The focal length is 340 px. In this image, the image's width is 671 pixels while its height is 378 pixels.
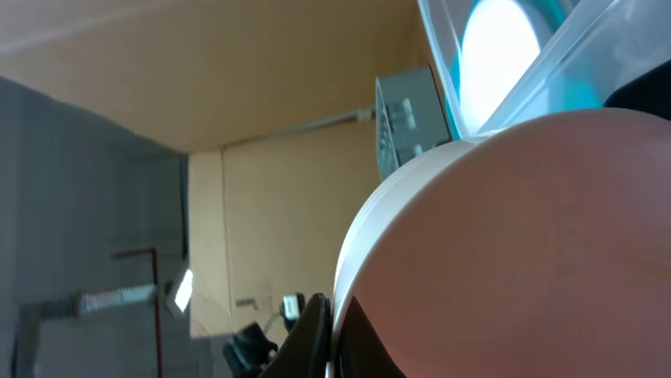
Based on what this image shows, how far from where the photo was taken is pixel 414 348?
12.9cm

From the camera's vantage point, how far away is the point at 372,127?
1176 mm

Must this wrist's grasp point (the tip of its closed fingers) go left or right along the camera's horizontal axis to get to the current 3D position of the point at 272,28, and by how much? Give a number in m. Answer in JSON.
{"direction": "left", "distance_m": 0.113}

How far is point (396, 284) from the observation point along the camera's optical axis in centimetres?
12.5

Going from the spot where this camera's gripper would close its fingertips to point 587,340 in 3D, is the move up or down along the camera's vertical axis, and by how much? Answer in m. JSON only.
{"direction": "down", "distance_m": 0.024}

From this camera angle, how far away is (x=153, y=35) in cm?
58.8

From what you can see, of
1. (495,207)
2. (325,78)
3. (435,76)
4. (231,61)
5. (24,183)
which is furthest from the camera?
(24,183)

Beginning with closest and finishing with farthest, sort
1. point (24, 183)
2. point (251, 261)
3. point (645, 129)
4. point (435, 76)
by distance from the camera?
point (645, 129) → point (435, 76) → point (251, 261) → point (24, 183)

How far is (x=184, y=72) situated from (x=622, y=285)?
2.525 ft

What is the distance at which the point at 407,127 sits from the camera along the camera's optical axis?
0.631 m

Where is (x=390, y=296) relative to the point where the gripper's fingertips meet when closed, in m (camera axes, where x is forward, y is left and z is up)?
(0.030, -0.022, -0.005)

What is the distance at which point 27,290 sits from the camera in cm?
207.8

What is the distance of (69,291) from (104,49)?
2.380 metres

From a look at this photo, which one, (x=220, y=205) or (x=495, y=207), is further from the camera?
(x=220, y=205)

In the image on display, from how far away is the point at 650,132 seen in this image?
0.100 metres

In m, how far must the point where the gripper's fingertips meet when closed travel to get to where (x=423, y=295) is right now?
0.051

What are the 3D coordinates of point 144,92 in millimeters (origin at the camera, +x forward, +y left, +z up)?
(748, 417, 210)

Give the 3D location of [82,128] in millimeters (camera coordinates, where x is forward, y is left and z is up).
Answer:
(2520, 1873, 442)

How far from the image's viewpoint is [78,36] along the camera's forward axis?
21.95 inches

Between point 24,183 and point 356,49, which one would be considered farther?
point 24,183

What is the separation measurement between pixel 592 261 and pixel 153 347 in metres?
3.314

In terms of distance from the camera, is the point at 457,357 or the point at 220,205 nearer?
the point at 457,357

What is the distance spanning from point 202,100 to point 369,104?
482 mm

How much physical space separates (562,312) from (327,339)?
0.112m

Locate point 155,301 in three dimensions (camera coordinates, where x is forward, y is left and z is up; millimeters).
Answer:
(2831, 1482, -955)

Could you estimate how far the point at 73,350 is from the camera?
225.8 cm

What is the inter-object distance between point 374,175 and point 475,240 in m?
1.035
